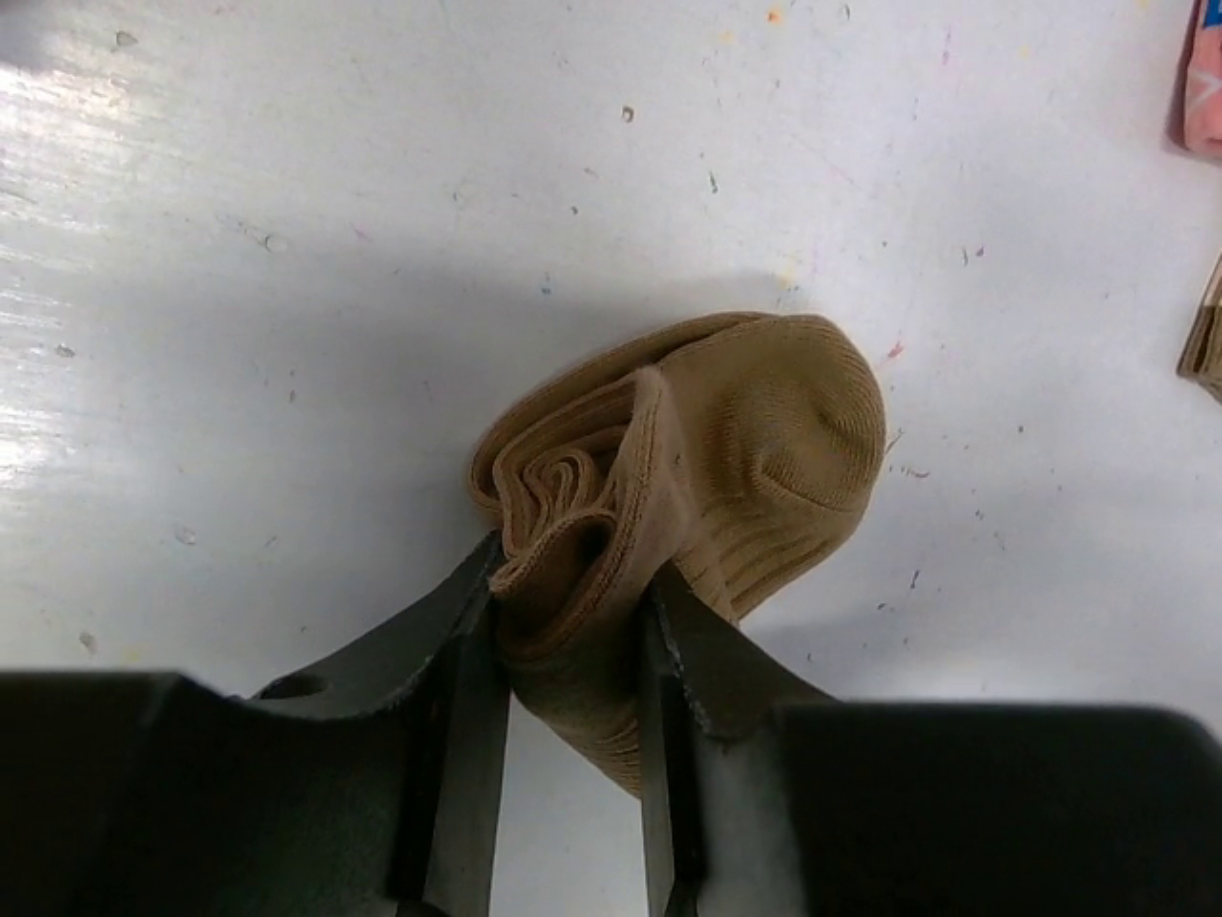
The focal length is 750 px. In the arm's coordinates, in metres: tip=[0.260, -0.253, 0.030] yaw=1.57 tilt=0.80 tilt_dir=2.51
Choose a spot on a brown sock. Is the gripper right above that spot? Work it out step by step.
Brown sock: at (715, 447)
Going straight down, the gripper lands at: (530, 519)
Offset right in the image ≈ 0.036 m
Offset up in the image ≈ 0.017 m
Image right, in the arm's axes = (cos(yaw), sin(yaw)) = (cos(1.57), sin(1.57)) = (0.001, 1.000)
Image up, in the arm's axes = (-sin(yaw), cos(yaw)) = (-1.000, 0.001)
Move = offset right × image right + offset up × image up = 0.036 × (0.001, 1.000) + 0.017 × (-1.000, 0.001) = (-0.017, 0.036) m
New position = tip + move = (0.260, -0.253) + (-0.017, 0.036) = (0.243, -0.217) m
Distance to move = √((-0.017)² + 0.036²) = 0.040 m
Lined up (within 0.02 m)? 0.040 ≥ 0.02, so no
